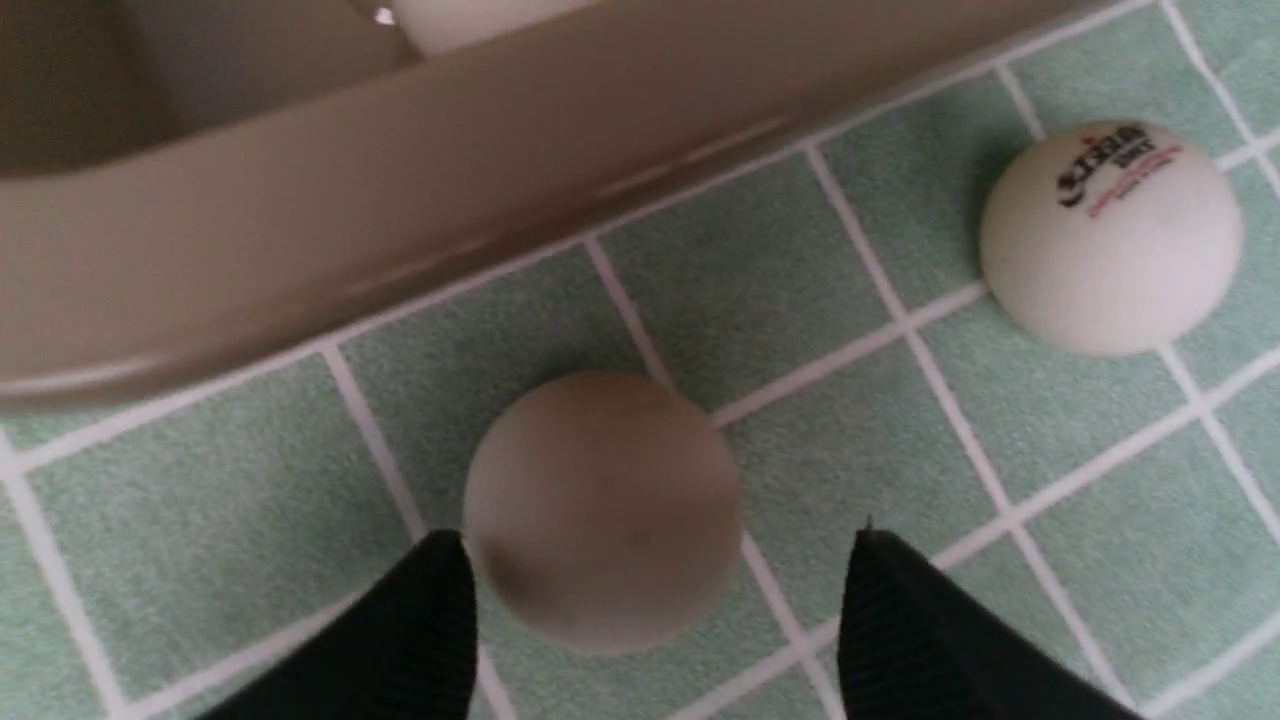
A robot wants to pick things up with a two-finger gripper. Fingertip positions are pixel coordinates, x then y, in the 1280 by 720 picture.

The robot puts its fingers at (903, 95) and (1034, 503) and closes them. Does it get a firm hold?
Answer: No

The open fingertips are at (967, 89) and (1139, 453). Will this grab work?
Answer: Yes

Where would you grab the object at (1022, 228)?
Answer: [[974, 93], [1141, 445]]

